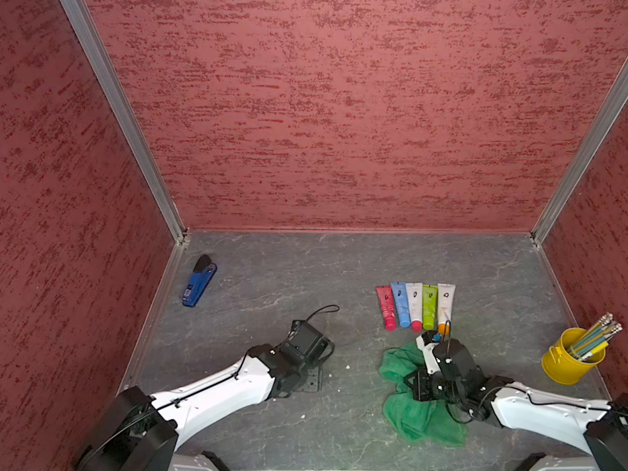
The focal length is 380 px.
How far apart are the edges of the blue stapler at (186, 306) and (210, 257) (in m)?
0.159
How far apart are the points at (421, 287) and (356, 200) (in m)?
0.334
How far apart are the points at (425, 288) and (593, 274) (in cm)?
44.4
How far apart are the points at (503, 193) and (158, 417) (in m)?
1.075
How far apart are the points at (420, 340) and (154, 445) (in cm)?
58.2
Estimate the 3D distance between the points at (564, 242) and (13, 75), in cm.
135.7
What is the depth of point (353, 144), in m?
1.010
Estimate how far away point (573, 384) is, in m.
0.910
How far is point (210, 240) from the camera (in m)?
1.212
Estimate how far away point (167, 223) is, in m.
1.203
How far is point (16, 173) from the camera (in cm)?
64.5
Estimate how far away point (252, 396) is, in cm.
56.9
